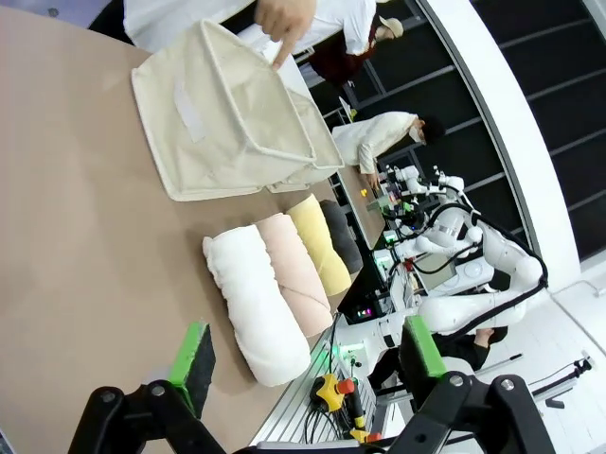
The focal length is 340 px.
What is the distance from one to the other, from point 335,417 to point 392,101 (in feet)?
13.60

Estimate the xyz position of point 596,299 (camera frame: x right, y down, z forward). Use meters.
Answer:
(3.521, 0.805, 2.987)

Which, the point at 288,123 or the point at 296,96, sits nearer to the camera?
the point at 288,123

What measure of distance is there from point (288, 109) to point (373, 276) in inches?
62.94

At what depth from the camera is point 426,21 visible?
3.64 m

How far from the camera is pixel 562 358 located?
2.55m

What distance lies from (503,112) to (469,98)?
1.587 ft

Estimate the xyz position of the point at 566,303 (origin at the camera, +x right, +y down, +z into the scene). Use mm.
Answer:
(3322, 892, 3360)

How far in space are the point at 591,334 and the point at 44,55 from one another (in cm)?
420.5

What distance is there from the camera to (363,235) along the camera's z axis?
6.775 feet

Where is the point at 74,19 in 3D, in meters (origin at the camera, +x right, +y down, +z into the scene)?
(-1.218, -1.137, 1.283)

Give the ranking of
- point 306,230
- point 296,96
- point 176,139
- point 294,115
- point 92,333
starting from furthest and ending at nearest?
point 296,96 → point 306,230 → point 294,115 → point 176,139 → point 92,333

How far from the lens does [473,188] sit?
4.14 m

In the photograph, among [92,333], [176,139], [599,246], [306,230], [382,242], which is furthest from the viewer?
[599,246]

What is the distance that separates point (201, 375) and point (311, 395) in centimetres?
79.8

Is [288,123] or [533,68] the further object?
[533,68]

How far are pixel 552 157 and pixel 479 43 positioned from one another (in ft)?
5.65

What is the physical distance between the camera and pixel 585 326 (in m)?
2.71

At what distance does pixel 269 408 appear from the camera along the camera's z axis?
16.95 inches

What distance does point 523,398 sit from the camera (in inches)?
3.09

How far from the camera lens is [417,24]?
369.8 cm

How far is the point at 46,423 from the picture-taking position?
0.17 meters
